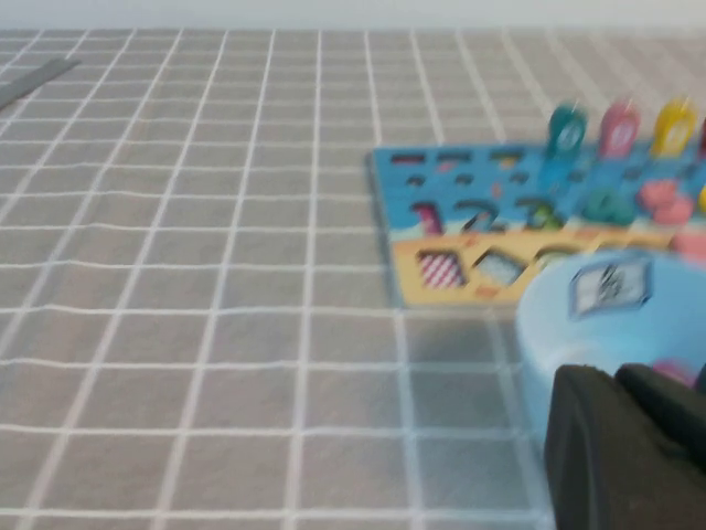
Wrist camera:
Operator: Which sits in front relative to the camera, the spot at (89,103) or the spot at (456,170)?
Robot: the spot at (456,170)
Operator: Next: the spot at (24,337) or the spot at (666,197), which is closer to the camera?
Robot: the spot at (24,337)
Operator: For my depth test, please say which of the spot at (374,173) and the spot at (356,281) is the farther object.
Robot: the spot at (374,173)
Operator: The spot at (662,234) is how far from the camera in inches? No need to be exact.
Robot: 16 in
